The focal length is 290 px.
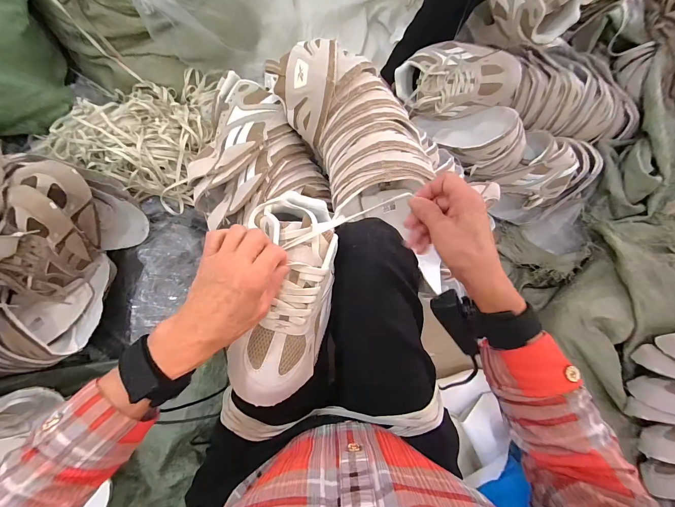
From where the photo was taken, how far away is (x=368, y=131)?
0.428 metres

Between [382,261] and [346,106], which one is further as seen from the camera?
[346,106]

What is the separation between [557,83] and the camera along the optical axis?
0.702 meters

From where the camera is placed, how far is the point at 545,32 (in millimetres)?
634

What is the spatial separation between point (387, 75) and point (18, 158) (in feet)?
2.818

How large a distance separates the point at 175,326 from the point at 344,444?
0.183 meters

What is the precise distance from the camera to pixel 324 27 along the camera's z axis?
907mm

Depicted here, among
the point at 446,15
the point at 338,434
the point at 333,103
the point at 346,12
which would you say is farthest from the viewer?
the point at 346,12

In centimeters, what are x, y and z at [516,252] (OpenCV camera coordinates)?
(49.0, -0.2, 78.3)

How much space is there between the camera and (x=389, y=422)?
355mm

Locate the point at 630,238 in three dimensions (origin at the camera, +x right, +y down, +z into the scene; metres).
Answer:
(0.681, -0.035, 0.665)

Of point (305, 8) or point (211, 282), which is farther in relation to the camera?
point (305, 8)

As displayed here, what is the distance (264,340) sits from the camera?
0.309 m

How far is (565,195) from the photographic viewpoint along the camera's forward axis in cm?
74.9

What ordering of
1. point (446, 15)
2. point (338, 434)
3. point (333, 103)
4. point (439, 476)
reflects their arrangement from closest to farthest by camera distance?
point (439, 476), point (338, 434), point (333, 103), point (446, 15)

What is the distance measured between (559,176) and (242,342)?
2.614 feet

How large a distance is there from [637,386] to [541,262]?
30.0 cm

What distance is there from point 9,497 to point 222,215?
1.209ft

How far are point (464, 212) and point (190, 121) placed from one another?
29.40 inches

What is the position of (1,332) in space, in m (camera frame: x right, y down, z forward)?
(-0.620, 0.146, 0.528)

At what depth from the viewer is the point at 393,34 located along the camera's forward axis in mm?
909

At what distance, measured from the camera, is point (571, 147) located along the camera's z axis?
0.707m

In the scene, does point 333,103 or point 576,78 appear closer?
point 333,103
